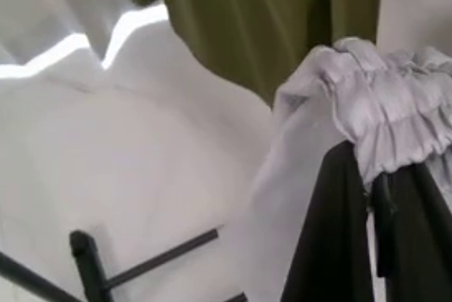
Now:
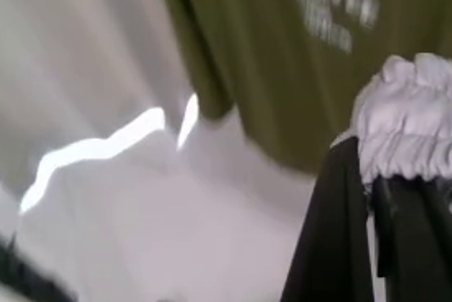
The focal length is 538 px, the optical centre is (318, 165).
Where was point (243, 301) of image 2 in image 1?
[167, 229]
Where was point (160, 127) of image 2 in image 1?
[84, 49]
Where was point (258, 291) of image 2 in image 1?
[183, 219]
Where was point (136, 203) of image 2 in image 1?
[56, 129]
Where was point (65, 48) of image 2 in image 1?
out of view
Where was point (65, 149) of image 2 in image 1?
out of view
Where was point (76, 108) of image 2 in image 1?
out of view
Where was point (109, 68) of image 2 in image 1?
out of view
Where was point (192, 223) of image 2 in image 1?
[115, 150]
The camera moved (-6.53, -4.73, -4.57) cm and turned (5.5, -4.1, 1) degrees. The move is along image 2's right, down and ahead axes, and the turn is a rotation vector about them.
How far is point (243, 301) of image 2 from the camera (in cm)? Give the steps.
Match in image 1: (167, 229)
Lens distortion: small
With the camera's turn undone = (167, 229) rotated by (-5.5, 4.1, -1) degrees = (207, 283)
Disparity in x = 207 - 243 = -36 px
Pixels from centre = 207 - 318 = -111 px
Depth = (focal length × move right - pixels from centre × move ahead) / disparity = (538 × (-6.53) - (-111) × (-4.57)) / (-36) = (-3513.14 - 507.27) / (-36) = -4020.41 / (-36) = 111.7 cm
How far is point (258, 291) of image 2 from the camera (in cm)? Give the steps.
Match in image 1: (183, 219)
Lens distortion: small
With the camera's turn undone = (183, 219) rotated by (-5.5, 4.1, -1) degrees = (223, 273)
Disparity in x = 223 - 258 = -35 px
Pixels from centre = 223 - 318 = -95 px
Depth = (focal length × move right - pixels from centre × move ahead) / disparity = (538 × (-6.53) - (-95) × (-4.57)) / (-35) = (-3513.14 - 434.15) / (-35) = -3947.29 / (-35) = 112.8 cm
